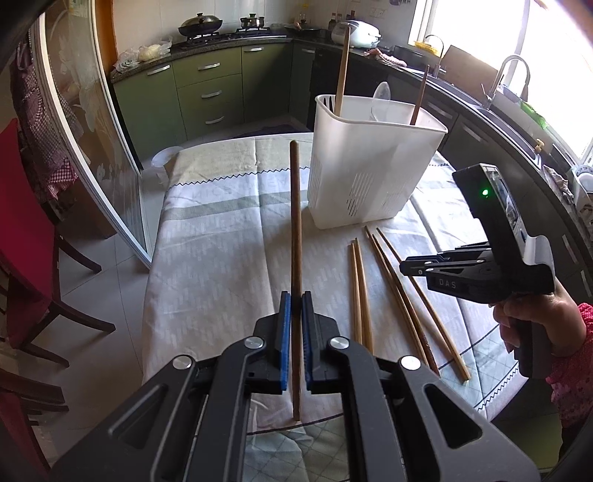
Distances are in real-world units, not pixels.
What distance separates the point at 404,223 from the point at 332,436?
29.3 centimetres

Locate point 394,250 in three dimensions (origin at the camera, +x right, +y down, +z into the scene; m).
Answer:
(0.132, 0.009, 0.282)

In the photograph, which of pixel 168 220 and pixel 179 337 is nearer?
pixel 179 337

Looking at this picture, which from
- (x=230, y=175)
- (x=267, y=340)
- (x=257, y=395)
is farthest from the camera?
(x=230, y=175)

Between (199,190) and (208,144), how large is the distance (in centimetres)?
13.2

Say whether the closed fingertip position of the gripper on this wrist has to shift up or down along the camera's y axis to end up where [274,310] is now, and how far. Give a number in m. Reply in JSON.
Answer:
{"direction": "down", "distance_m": 0.036}

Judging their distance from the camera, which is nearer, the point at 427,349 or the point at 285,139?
the point at 427,349

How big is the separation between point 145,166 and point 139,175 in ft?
0.450

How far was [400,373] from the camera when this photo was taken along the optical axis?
2.42 inches

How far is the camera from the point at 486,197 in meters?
0.119

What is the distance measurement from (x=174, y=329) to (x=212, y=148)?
32.2 cm

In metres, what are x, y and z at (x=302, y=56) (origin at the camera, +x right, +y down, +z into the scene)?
(0.053, -1.293, 1.192)

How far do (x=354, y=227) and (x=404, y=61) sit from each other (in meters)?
1.401

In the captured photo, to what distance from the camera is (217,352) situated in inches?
7.94

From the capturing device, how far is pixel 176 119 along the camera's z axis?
4.134 ft

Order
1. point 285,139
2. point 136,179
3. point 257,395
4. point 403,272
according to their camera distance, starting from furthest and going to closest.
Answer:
point 136,179 → point 285,139 → point 403,272 → point 257,395

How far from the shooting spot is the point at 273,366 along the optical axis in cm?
7.2

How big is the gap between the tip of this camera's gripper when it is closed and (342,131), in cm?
13.8

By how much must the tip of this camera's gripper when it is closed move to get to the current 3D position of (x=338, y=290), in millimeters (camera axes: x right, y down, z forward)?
(50, 18, 118)

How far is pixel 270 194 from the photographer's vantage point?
12.66 inches

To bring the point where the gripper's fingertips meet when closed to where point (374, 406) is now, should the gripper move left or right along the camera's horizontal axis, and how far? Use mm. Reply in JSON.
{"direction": "right", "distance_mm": 22}

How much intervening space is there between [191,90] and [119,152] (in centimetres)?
61.9

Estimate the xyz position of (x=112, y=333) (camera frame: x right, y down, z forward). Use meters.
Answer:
(-0.877, 0.435, 0.774)

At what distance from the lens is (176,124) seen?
1.285 m

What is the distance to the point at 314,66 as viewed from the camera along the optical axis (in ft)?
3.796

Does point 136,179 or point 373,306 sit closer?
point 373,306

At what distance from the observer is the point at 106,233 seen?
103.9 centimetres
